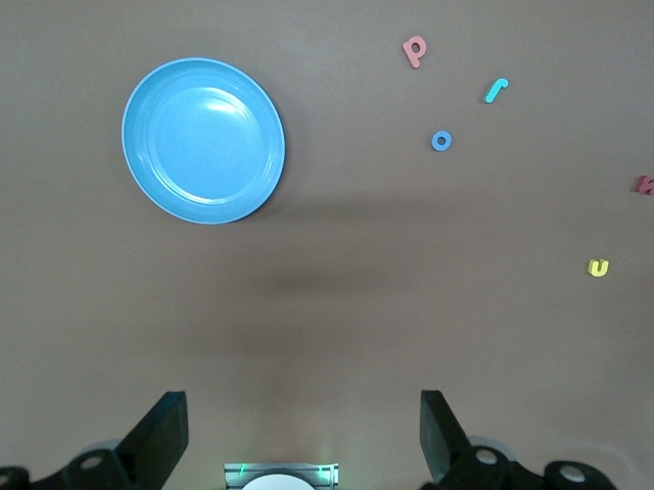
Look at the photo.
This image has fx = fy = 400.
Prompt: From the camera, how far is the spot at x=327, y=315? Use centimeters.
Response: The depth is 58.5 centimeters.

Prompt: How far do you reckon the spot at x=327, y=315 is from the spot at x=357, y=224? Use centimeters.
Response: About 14.5 centimeters, straight-line.

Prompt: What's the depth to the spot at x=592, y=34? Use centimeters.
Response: Approximately 47.4 centimeters.

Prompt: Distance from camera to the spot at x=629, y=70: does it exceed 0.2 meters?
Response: Yep.

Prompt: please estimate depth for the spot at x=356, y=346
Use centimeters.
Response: 60.3 centimeters, roughly.

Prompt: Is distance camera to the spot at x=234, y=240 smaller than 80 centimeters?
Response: Yep.

